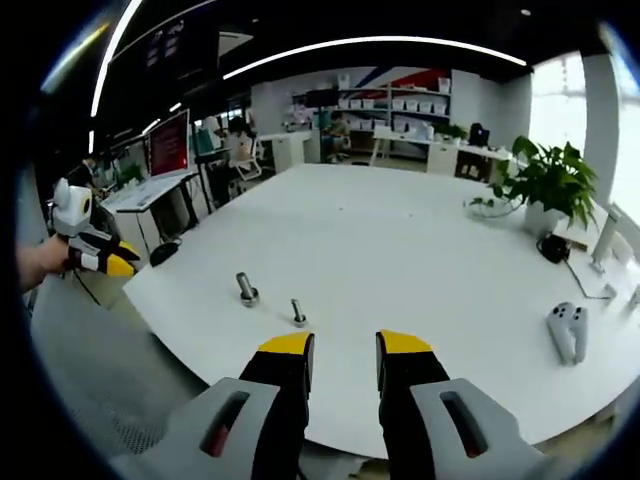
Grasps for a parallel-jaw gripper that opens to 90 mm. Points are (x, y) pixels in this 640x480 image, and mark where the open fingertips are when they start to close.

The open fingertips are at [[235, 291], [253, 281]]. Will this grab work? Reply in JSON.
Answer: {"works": true}

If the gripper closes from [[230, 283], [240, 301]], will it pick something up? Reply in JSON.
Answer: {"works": false, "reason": "slips"}

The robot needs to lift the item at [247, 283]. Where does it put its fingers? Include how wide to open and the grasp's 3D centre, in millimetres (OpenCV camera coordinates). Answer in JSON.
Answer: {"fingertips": [[235, 294], [255, 281]], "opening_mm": 46, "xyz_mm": [-160, 85, 348]}

